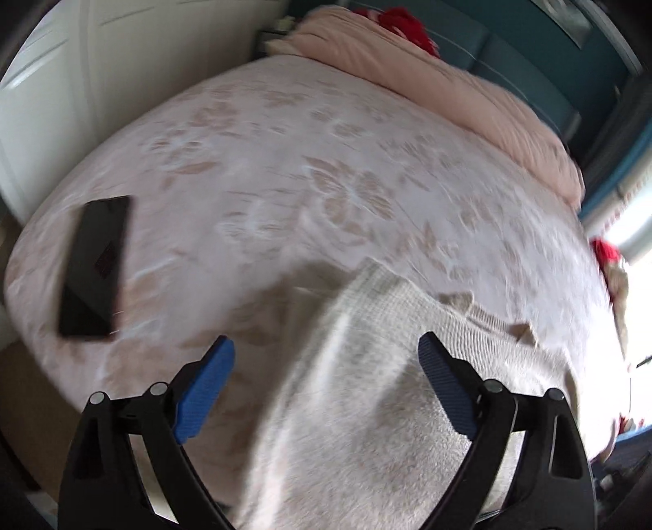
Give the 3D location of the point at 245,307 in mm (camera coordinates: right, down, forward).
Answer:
(-69, 36, 210)

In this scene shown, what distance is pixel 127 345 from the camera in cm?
15.8

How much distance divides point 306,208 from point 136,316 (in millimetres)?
216

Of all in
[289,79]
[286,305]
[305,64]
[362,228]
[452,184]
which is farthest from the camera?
[305,64]

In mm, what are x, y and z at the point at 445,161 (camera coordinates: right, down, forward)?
(277, -240, 490)

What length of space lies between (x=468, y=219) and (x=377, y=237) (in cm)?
22.0

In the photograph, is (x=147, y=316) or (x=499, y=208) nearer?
(x=147, y=316)

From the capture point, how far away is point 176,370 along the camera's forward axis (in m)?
0.164

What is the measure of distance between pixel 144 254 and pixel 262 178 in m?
0.169

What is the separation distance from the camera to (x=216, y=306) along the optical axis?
0.203m

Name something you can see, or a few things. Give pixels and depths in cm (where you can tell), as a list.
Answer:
- black phone [95, 267]
- bed [285, 162]: 32.2 cm
- cream knit garment [366, 407]

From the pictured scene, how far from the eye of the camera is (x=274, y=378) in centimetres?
18.6

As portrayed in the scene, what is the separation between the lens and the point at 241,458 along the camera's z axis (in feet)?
0.472

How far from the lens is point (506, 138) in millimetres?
765

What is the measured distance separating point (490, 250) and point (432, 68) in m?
0.775

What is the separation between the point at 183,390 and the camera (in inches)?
2.62

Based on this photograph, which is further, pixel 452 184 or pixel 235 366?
pixel 452 184

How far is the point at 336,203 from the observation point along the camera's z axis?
11.90 inches
